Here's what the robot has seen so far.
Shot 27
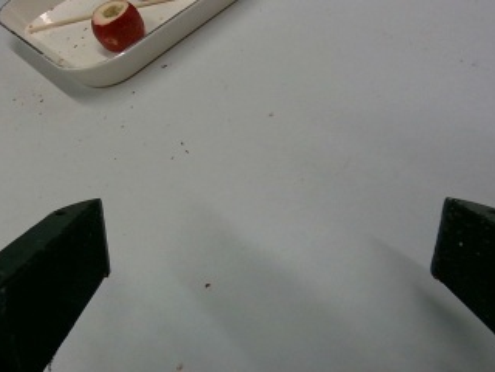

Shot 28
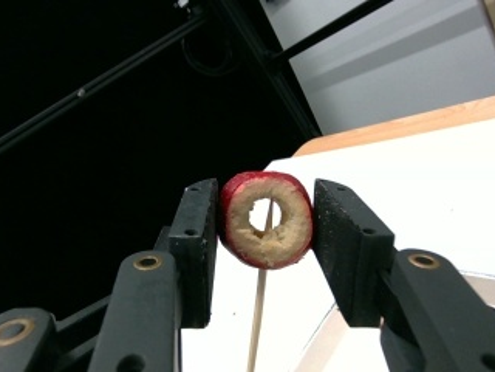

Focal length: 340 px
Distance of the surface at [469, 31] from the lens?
I'd estimate 1225 mm.

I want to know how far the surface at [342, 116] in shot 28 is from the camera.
I'd say 1757 mm.

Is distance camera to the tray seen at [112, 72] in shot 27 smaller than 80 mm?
No.

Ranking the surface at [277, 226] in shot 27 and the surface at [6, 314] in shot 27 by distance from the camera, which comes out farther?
The surface at [277, 226] in shot 27 is the more distant one.

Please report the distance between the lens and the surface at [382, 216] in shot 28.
I'd estimate 322 mm.

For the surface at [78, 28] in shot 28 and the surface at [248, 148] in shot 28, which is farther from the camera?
It would be the surface at [248, 148] in shot 28.

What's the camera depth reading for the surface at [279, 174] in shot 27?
The camera is 141 mm from the surface at [279, 174] in shot 27.

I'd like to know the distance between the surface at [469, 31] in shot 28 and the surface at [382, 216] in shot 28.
1267 mm or so.

